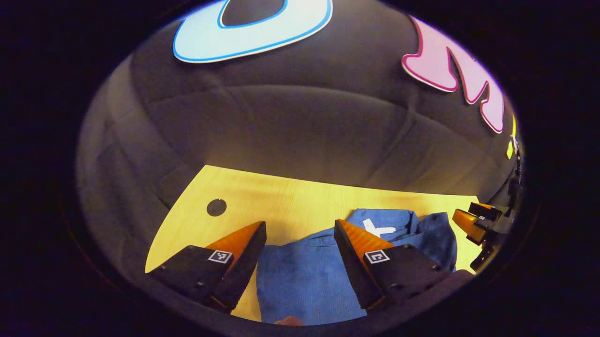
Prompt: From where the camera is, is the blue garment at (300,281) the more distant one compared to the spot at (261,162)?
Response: no

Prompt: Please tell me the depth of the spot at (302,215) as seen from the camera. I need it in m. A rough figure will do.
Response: approx. 0.30 m

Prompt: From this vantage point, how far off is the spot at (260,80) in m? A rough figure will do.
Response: approx. 0.18 m

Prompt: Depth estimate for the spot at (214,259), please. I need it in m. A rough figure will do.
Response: approx. 0.06 m

